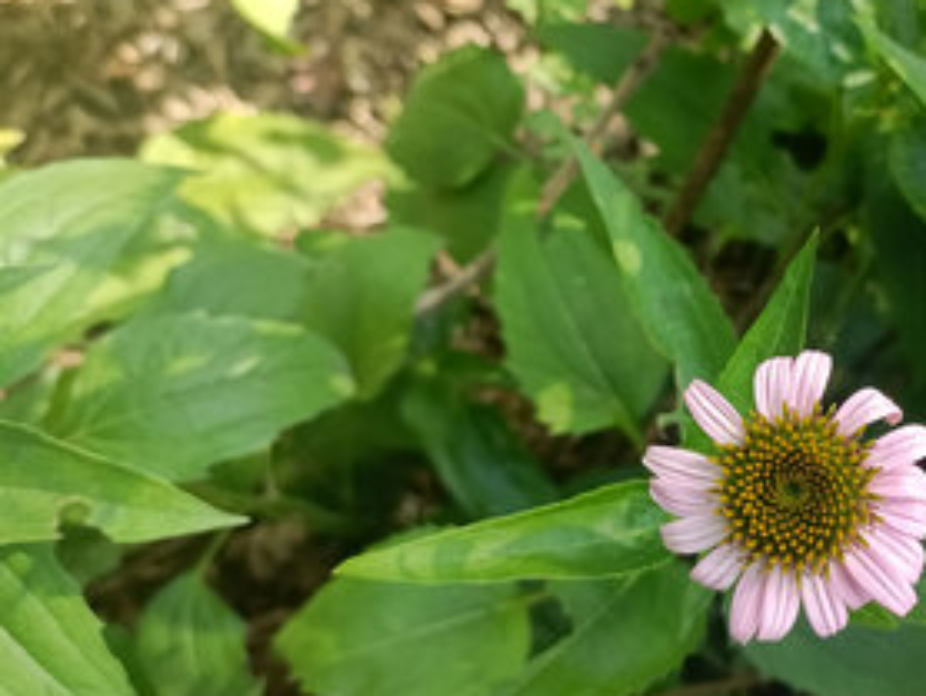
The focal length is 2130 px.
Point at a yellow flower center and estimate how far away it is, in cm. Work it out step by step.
Location: (794, 491)
Opposite edges: (777, 417), (817, 571)
Apparent size = √((817 - 777)² + (571 - 417)²) = 159 px
True size ≈ 2.9 cm
Depth = focal length · true size / apparent size = 2130 · 2.9 / 159 = 38.8 cm
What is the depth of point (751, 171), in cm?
54.9
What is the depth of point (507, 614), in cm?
51.6
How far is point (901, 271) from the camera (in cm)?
53.0
